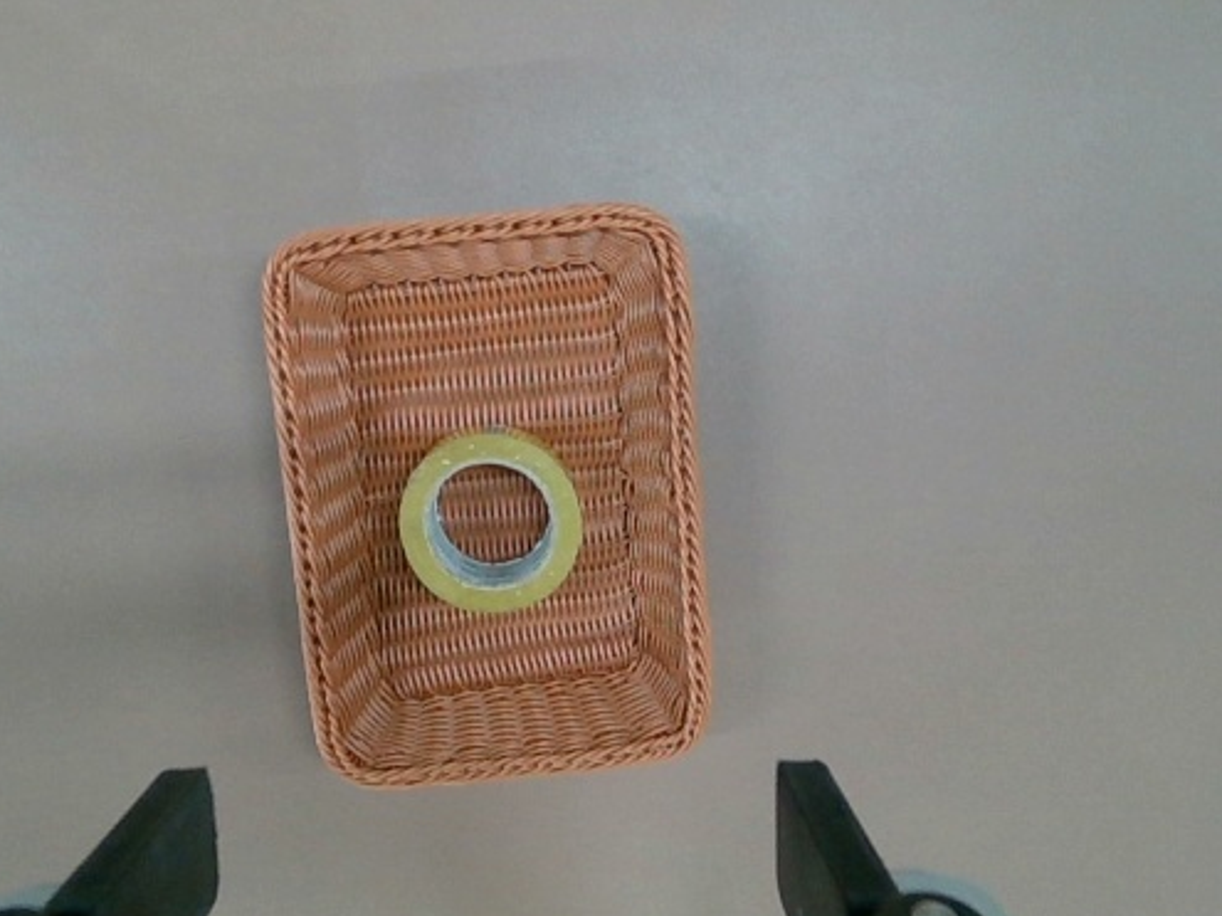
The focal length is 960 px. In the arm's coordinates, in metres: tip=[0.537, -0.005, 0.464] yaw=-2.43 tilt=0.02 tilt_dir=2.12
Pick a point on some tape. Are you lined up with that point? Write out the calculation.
Tape: at (472, 583)
Where the gripper would land: (536, 437)
Offset right in the picture ≈ -0.040 m
Offset up in the picture ≈ -0.088 m
Picture right, in the arm's axes = (cos(yaw), sin(yaw)) = (cos(-2.43), sin(-2.43)) = (-0.757, -0.653)
Picture up, in the arm's axes = (-sin(yaw), cos(yaw)) = (0.653, -0.757)
Move = offset right × picture right + offset up × picture up = -0.040 × (-0.757, -0.653) + (-0.088) × (0.653, -0.757) = (-0.027, 0.093) m
Target = tip + move = (0.537, -0.005) + (-0.027, 0.093) = (0.510, 0.088) m
Length of the move = √((-0.027)² + 0.093²) = 0.097 m
Lined up (within 0.02 m)? 0.097 ≥ 0.02, so no
